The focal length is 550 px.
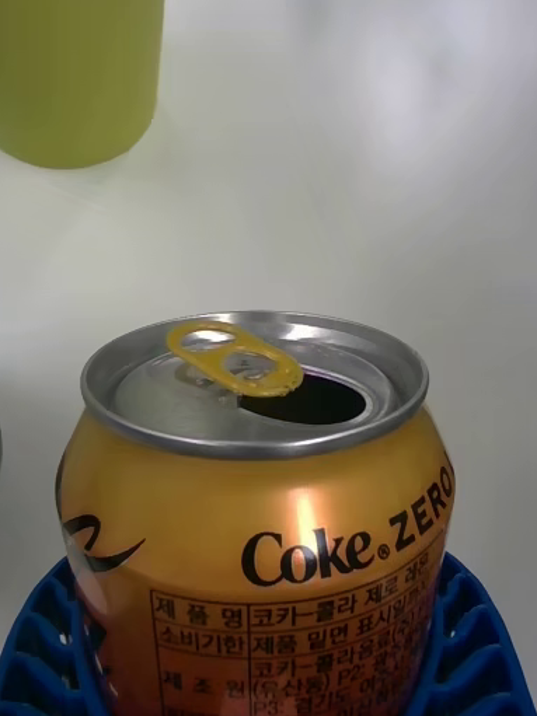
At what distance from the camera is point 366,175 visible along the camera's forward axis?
0.508m

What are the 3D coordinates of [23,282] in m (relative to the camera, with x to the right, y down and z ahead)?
(-0.191, -0.059, 0.426)

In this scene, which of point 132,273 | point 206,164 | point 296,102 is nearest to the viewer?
point 132,273

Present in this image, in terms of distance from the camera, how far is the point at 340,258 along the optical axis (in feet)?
1.569

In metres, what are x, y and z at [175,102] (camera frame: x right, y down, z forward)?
(-0.083, -0.229, 0.497)

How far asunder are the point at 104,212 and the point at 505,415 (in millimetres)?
375

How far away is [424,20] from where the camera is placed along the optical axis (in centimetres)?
57.6

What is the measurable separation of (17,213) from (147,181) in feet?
0.357

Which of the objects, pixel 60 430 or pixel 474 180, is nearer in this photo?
pixel 60 430

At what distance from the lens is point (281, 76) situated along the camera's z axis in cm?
52.5

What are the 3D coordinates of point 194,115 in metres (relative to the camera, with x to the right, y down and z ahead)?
(-0.067, -0.217, 0.496)

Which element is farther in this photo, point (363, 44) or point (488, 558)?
point (363, 44)

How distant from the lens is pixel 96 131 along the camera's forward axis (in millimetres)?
420

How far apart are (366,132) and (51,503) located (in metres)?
0.423

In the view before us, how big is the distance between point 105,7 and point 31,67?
0.199 feet

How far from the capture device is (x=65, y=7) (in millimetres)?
302

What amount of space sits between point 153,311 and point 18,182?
6.18 inches

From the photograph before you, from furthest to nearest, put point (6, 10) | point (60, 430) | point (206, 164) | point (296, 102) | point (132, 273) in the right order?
point (296, 102) > point (206, 164) > point (132, 273) > point (60, 430) > point (6, 10)

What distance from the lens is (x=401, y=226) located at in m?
0.498

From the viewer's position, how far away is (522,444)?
0.458m

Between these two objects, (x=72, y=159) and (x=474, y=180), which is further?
(x=474, y=180)

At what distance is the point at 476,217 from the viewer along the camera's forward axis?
515 mm

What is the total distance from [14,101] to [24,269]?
0.122 metres
